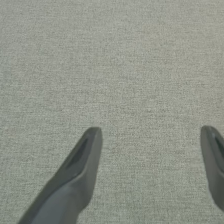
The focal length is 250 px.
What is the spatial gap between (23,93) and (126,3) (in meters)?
0.166

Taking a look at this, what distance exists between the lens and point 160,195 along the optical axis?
0.180 metres

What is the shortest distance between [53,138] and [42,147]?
0.036ft

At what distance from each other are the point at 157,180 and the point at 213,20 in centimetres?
20.5

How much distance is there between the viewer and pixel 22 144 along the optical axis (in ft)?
0.676

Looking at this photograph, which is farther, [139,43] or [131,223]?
[139,43]

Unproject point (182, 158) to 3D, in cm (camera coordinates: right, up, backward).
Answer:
(5.6, -3.7, -19.2)

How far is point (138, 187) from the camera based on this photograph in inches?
7.23

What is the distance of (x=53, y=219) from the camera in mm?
68

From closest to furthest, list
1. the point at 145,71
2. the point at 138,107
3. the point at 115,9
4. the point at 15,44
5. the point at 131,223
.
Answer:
1. the point at 131,223
2. the point at 138,107
3. the point at 145,71
4. the point at 15,44
5. the point at 115,9

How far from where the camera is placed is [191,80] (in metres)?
0.232

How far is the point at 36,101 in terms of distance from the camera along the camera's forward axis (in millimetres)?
226

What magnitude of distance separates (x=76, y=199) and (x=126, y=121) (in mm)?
136

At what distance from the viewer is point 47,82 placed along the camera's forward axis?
0.777 feet

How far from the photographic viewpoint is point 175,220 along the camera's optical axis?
6.77 inches

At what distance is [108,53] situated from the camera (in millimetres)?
255

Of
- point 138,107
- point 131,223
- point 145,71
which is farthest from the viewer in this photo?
point 145,71

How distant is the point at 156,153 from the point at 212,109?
0.067m

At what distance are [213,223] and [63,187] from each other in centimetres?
14.0

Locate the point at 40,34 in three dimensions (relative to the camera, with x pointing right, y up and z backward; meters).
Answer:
(-0.075, 0.083, -0.275)

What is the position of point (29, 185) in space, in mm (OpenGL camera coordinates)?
(-61, -54, -189)

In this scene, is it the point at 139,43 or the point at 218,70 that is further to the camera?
the point at 139,43

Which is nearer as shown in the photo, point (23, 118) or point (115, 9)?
point (23, 118)
